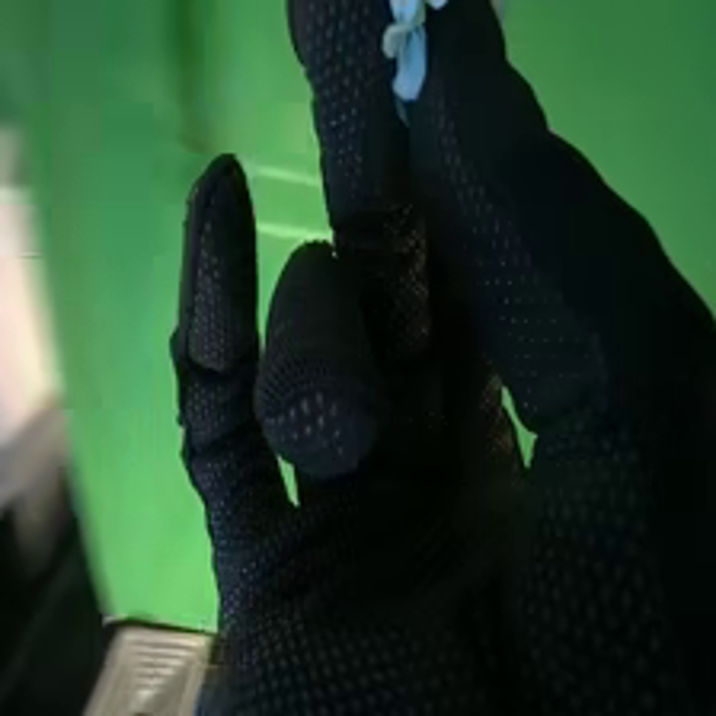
I want to know how far the spot at pixel [71, 513] is from the camera. In cm, please. Tell me briefly.
Answer: Approximately 337.8 centimeters.
I want to know how far the spot at pixel [126, 39] is from the camera. In cm, please. Tell me briefly.
Answer: Approximately 67.5 centimeters.
I want to know how far the spot at pixel [212, 68] is from the camera. In cm, please. Tell me briefly.
Answer: Approximately 70.1 centimeters.
I want to know how far the spot at pixel [688, 97] is from the camera. In cm, please. Tell me briefly.
Answer: Approximately 68.7 centimeters.
I want to know how far the spot at pixel [282, 55] is from the camera. In cm, please. Tell me briefly.
Answer: Approximately 69.1 centimeters.
I want to know how far the spot at pixel [65, 685] is from the camera. In cm, please. Tell me briefly.
Answer: Approximately 242.7 centimeters.
Please report the distance between the lens and the spot at pixel [576, 103]. In cm, please. Answer in a sentence.
Answer: The spot at pixel [576, 103] sits about 68.2 centimeters away.
The spot at pixel [576, 103] from the spot at pixel [212, 68], distance? In cm, please. Tell me briefly.
Answer: About 70.3 centimeters.
